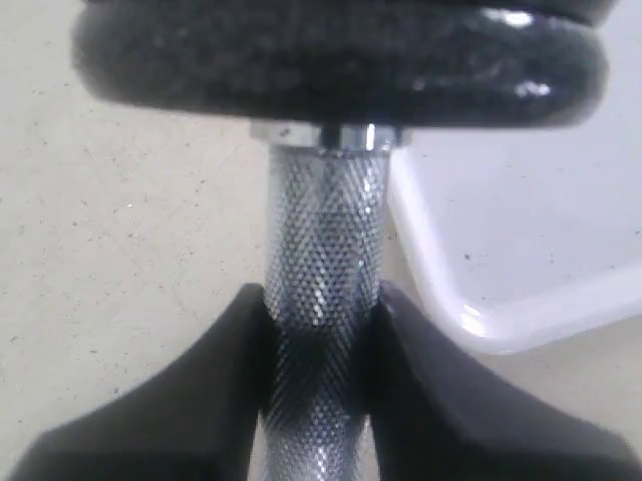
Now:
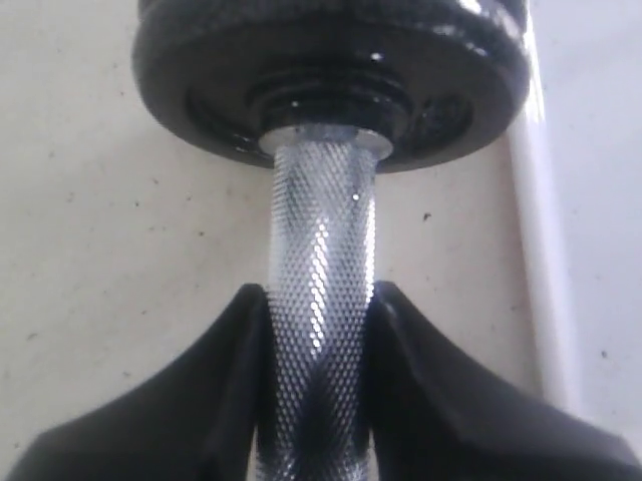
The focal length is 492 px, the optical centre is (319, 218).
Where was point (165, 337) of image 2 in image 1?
[123, 331]
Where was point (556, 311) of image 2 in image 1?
[427, 244]
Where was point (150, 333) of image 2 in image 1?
[111, 331]
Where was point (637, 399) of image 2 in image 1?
[503, 297]
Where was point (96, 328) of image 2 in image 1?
[68, 336]
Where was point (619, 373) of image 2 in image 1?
[485, 280]
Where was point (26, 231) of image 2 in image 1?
out of view
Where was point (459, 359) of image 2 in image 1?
on the gripper
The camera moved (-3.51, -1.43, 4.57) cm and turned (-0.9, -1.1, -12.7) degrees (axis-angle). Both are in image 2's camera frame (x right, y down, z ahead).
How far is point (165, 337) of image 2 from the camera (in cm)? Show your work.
In image 1: (123, 331)
Lens distortion: small
Without the rotation = (123, 331) rotated by (0.9, 1.1, 12.7) degrees = (115, 278)
Disparity in y = 278 - 337 = -59 px
Pixels from centre = 278 - 218 = 60 px
Depth = (focal length · move down - pixels from centre · move ahead) / disparity = (492 · (-1.43) - 60 · 4.57) / (-59) = (-703.56 - 274.2) / (-59) = -977.76 / (-59) = 16.6 cm
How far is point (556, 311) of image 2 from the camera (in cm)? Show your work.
In image 1: (427, 244)
Lens distortion: small
Without the rotation = (427, 244) rotated by (0.9, 1.1, 12.7) degrees = (429, 261)
Disparity in x = 429 - 556 = -127 px
Pixels from centre = 429 - 319 = 110 px
Depth = (focal length · move right - pixels from centre · move ahead) / disparity = (492 · (-3.51) - 110 · 4.57) / (-127) = (-1726.92 - 502.7) / (-127) = -2229.62 / (-127) = 17.6 cm
